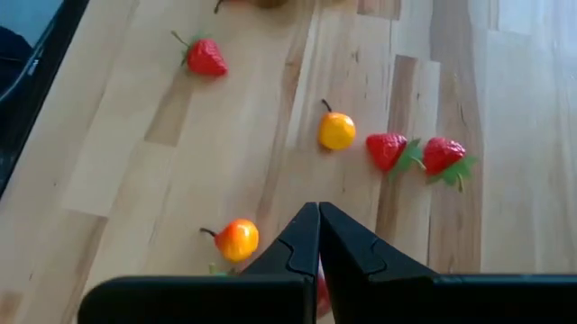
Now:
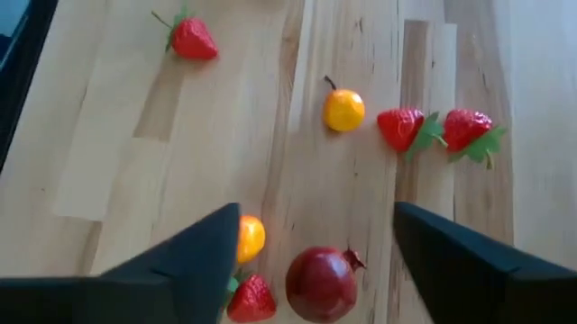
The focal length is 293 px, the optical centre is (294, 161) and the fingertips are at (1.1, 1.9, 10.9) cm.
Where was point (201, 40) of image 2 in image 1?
[213, 59]
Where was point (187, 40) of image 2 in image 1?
[200, 58]
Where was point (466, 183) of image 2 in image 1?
[441, 204]
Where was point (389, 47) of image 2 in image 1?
[380, 77]
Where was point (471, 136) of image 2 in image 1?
[446, 162]
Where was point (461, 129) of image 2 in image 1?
[438, 155]
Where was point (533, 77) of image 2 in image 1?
[504, 115]
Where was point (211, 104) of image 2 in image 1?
[217, 116]
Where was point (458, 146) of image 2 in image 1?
[435, 170]
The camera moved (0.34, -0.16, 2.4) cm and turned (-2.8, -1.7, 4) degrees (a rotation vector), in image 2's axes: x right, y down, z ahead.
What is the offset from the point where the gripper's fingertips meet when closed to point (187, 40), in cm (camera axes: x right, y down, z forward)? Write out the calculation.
In image 1: (200, 58)
Lens distortion: small, but the parallax is too slight for a reliable depth
Depth ≈ 23.1 cm
Right of the camera = (x − centre x) × depth / focal length = (187 − 294) × 23.1 / 293 = -8.4 cm
Down from the camera = (y − centre y) × depth / focal length = (40 − 161) × 23.1 / 293 = -9.5 cm
From the fingertips = (right, down, depth) − fingertips = (-8.4, -9.5, 23.1) − (1.1, 1.9, 10.9) = (-9.5, -11.4, 12.2) cm
Between the fingers? no
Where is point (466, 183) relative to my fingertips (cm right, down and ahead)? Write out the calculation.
In image 1: (441, 204)
Lens distortion: small
Without the rotation = (441, 204) rotated by (2.8, 1.7, -4) degrees = (453, 179)
Parallax in x = 453 − 466 = -13 px
Pixels from centre = 453 − 294 = 159 px
Depth = (focal length × move right − pixels from centre × move ahead) / parallax = (293 × 0.34 − 159 × 2.4) / (-13) = (99.62 − 381.6) / (-13) = -281.98 / (-13) = 21.7 cm
Right of the camera ≈ 12.9 cm
Down from the camera ≈ 1.6 cm
From the fingertips = (right, down, depth) − fingertips = (12.9, 1.6, 21.7) − (1.1, 1.9, 10.9) = (11.8, -0.3, 10.8) cm
Between the fingers? no
